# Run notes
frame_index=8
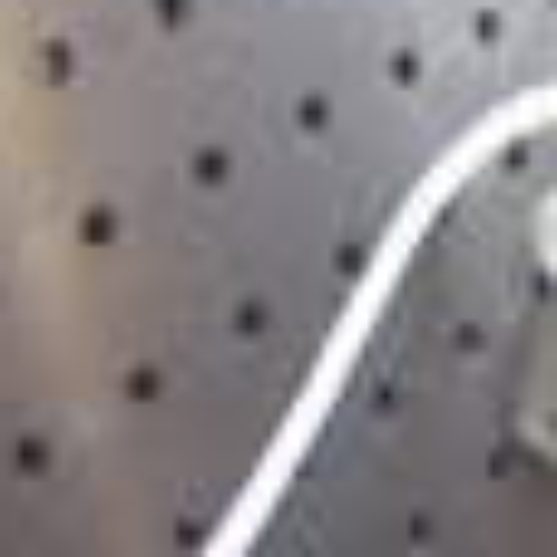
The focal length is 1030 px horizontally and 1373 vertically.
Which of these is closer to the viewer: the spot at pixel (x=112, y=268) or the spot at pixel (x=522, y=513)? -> The spot at pixel (x=112, y=268).
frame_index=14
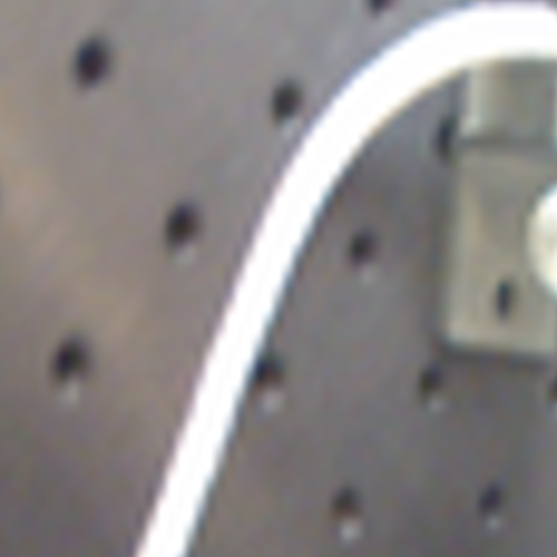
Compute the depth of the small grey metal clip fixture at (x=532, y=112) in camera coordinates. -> 17.5 cm.
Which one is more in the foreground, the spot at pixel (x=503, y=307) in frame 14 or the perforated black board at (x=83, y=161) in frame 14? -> The perforated black board at (x=83, y=161) in frame 14.
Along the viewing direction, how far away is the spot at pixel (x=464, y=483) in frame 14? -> 19.5 cm.
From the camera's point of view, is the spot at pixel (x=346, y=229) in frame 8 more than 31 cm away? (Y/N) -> N.
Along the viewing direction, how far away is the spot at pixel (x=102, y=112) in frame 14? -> 15.7 cm.
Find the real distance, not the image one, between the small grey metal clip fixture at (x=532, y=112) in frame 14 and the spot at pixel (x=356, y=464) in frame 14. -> 5.6 cm.
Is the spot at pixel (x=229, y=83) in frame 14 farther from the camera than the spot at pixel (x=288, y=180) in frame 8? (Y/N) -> N.
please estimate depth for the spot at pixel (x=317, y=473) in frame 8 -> 21.5 cm.
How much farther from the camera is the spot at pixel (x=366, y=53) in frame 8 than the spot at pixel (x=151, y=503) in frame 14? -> 5.5 cm.
